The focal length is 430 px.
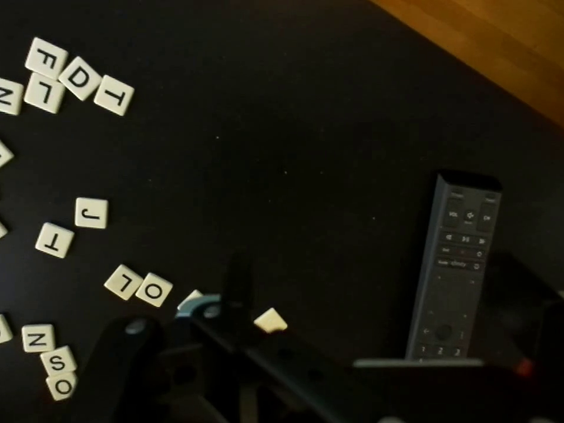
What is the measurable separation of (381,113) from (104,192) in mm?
194

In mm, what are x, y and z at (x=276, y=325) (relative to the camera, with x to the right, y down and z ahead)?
(-4, 86, 322)

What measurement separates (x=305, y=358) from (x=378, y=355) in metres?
0.28

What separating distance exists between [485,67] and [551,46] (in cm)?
24.2

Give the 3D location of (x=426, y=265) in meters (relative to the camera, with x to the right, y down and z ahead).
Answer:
(0.104, 0.039, 0.308)

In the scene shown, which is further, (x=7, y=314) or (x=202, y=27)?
(x=7, y=314)

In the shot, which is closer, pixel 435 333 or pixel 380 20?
pixel 380 20

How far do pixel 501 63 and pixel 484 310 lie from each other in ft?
4.41

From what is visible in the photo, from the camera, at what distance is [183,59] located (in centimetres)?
27.3

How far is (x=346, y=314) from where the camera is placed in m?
0.33

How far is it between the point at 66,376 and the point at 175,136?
7.49 inches

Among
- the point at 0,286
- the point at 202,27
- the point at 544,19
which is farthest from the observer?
the point at 544,19

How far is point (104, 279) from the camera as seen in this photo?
0.30m

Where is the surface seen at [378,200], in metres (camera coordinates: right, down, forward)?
(0.070, -0.008, 0.310)

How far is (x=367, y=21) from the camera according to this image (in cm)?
28.1

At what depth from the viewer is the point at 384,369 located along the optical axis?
0.09m

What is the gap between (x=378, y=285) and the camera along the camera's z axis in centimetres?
32.6

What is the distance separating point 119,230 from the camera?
29.4 centimetres

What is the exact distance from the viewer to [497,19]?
137.8 cm

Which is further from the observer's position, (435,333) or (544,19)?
(544,19)

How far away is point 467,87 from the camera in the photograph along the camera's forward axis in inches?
11.75

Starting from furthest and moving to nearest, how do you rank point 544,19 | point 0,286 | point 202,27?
1. point 544,19
2. point 0,286
3. point 202,27

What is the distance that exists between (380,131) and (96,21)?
0.19m
